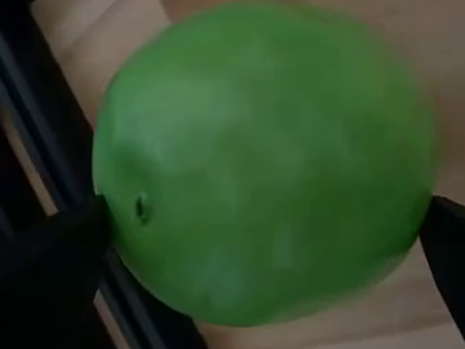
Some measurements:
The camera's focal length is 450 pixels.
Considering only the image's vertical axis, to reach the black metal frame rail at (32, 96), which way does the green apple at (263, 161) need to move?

up

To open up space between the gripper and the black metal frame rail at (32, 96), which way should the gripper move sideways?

right

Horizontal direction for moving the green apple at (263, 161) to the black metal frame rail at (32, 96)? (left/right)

left

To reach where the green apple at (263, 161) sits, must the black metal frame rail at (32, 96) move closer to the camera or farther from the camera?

closer

